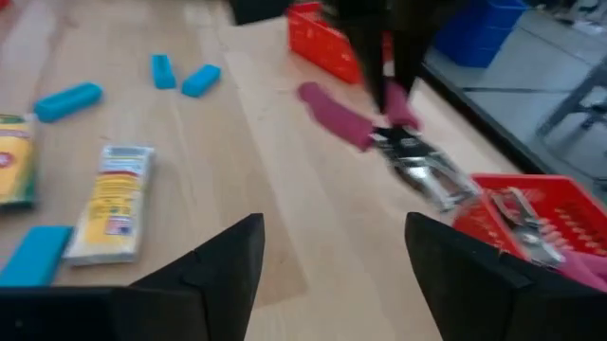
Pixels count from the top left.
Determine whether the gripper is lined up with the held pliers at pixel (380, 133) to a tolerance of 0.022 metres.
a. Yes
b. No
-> b
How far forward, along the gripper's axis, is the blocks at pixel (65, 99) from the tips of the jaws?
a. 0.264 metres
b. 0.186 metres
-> b
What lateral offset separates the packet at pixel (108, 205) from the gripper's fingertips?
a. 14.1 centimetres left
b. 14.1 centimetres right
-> a
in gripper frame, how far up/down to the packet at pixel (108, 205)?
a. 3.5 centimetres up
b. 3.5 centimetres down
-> b
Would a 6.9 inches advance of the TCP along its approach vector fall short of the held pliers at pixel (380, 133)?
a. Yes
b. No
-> b
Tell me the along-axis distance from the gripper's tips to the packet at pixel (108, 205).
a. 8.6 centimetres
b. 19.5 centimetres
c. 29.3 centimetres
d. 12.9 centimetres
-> a
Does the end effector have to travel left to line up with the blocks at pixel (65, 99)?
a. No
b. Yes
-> b
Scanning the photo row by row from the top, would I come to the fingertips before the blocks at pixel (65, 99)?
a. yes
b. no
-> b
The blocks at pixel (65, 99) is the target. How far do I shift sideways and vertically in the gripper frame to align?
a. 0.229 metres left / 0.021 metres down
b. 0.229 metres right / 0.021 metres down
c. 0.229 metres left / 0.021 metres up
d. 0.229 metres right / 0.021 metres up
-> c
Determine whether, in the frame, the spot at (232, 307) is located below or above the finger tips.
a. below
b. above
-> a
